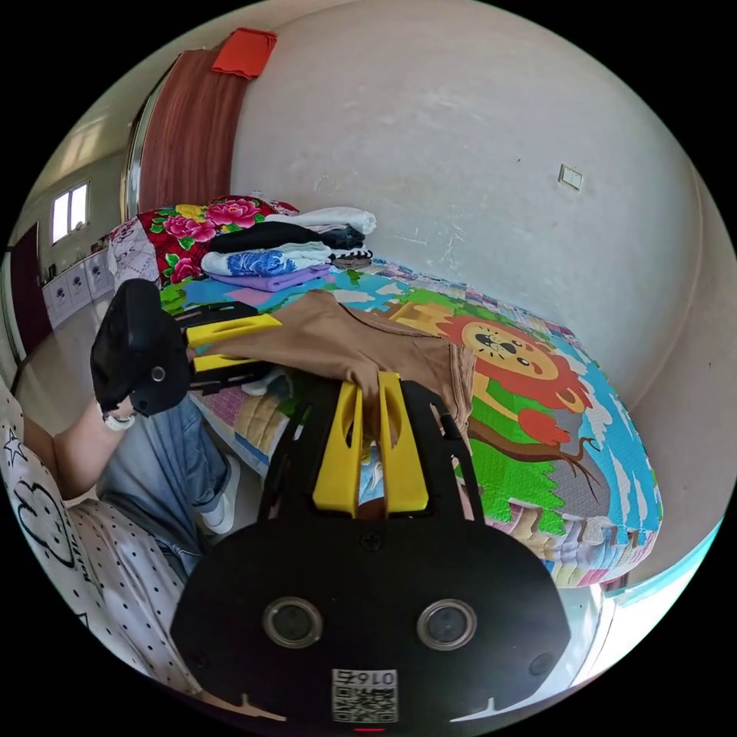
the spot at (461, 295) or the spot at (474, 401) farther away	The spot at (461, 295)
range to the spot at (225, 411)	36.6 centimetres
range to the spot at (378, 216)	121.2 centimetres
